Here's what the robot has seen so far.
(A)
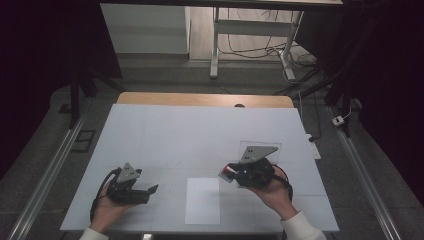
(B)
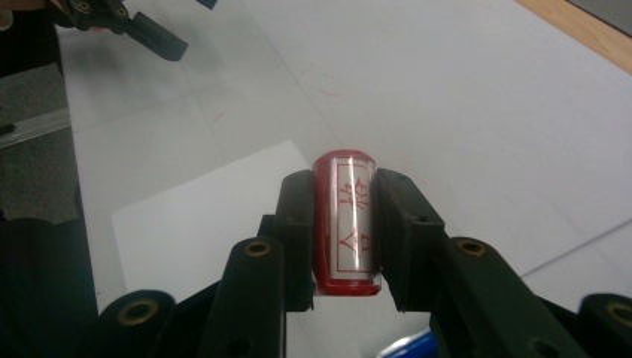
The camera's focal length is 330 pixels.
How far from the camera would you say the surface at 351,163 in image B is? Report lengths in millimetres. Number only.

94

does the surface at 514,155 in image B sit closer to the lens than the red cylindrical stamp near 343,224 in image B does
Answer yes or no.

No.

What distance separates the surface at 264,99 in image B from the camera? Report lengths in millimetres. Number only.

297

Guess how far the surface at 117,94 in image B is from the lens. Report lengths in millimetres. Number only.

297

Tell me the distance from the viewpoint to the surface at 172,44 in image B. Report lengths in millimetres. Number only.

245

